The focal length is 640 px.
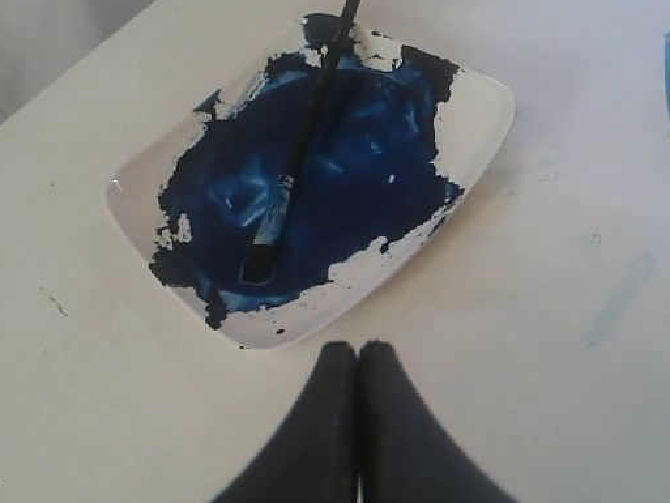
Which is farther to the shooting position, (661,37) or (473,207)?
(661,37)

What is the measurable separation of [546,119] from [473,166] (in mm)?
65

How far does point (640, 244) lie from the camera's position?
0.332 meters

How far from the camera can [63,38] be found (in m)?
0.676

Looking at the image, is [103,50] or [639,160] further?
[103,50]

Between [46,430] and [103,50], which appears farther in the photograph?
[103,50]

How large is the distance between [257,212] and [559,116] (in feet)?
0.660

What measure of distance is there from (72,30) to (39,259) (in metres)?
0.321

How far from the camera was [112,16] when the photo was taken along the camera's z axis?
697 mm

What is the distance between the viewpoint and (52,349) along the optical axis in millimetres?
419

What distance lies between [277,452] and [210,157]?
1.327 ft

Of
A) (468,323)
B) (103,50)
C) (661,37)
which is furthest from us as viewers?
(103,50)

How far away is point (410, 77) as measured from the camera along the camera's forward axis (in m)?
0.440

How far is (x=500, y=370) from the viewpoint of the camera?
316 millimetres

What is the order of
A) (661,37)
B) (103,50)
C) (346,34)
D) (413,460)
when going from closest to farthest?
1. (413,460)
2. (661,37)
3. (346,34)
4. (103,50)

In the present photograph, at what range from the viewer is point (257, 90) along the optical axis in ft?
1.613

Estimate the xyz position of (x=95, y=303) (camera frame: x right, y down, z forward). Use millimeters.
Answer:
(-157, 34, 430)

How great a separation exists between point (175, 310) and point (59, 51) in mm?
415

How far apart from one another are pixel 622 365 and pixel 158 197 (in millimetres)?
314

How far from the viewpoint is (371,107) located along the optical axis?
44.4 centimetres

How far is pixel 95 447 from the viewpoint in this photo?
0.370 m

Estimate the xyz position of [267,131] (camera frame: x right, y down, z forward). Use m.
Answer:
(-0.050, -0.088, 0.466)

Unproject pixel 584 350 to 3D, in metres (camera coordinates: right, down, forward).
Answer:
(0.119, 0.047, 0.308)
